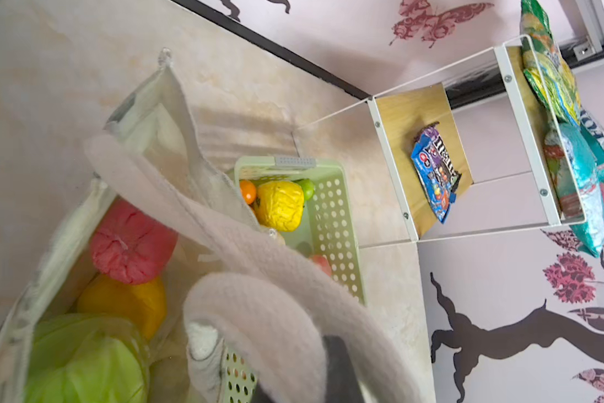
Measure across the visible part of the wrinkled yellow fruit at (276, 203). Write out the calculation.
True size ≈ 6.5 cm
Edge pixels: (256, 199), (302, 210)
Size in pixels = √((302 − 256)² + (210 − 199)²) = 47 px
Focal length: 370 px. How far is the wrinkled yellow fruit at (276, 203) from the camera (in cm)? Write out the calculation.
Distance = focal length × true size / size in pixels = 370 × 6.5 / 47 = 51.2 cm
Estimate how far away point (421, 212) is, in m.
0.55
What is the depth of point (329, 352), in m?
0.08
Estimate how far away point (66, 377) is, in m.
0.24
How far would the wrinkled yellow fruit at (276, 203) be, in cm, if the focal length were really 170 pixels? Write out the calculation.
Distance = focal length × true size / size in pixels = 170 × 6.5 / 47 = 23.5 cm
